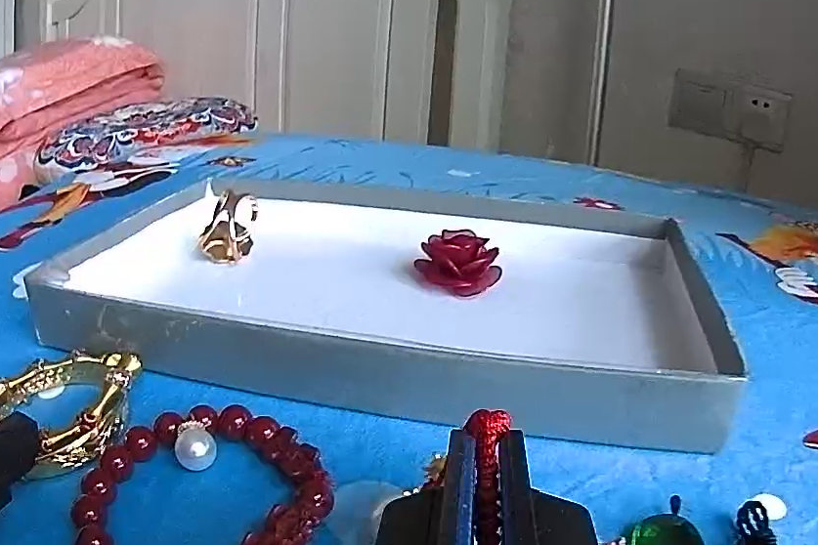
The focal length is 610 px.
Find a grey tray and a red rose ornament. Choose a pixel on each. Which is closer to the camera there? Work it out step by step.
Grey tray: at (402, 372), depth ≈ 19.6 cm
Red rose ornament: at (460, 262), depth ≈ 29.1 cm
Compare the depths: 19.6 < 29.1
Answer: grey tray
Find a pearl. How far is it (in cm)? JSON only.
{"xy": [193, 447], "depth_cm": 16.9}
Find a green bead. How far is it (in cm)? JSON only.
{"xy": [667, 543], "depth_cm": 15.4}
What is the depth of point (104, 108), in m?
1.048
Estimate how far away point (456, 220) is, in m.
0.349
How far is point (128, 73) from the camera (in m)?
1.098
